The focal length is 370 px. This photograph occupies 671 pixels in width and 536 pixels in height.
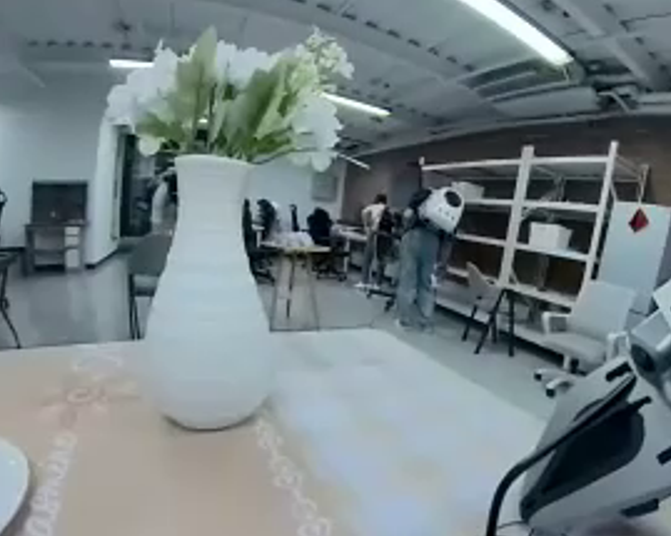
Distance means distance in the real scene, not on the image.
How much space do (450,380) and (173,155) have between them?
0.35m

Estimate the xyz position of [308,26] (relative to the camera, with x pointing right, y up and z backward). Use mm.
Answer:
(-395, 2336, -3649)

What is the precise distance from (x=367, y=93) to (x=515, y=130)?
6.601 ft

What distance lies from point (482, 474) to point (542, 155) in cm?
461.3

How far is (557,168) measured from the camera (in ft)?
10.90

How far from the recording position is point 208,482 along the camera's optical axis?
0.23 m

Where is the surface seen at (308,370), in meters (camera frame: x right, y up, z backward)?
(-0.035, -0.114, -0.433)

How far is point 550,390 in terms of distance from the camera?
7.524ft

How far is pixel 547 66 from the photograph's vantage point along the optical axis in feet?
10.55

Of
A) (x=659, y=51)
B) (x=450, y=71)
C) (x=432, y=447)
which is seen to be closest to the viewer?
(x=432, y=447)

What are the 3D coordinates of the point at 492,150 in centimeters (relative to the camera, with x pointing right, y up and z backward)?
(196.5, 164.3, -474.0)

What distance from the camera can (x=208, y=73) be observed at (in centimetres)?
28.8

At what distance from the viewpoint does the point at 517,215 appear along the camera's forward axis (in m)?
3.54

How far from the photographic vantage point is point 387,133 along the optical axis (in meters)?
5.73

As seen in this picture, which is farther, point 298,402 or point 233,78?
point 298,402

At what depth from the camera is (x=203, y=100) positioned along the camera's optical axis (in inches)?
11.63

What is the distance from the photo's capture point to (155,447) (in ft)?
0.89

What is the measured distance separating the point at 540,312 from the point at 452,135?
2985 mm

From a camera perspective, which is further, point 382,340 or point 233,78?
point 382,340

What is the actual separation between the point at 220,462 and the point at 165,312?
0.11 m

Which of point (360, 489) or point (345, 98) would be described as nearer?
point (360, 489)

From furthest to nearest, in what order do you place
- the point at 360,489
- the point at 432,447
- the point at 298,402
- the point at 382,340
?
the point at 382,340 > the point at 298,402 > the point at 432,447 > the point at 360,489

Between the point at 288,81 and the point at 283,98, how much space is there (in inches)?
0.56
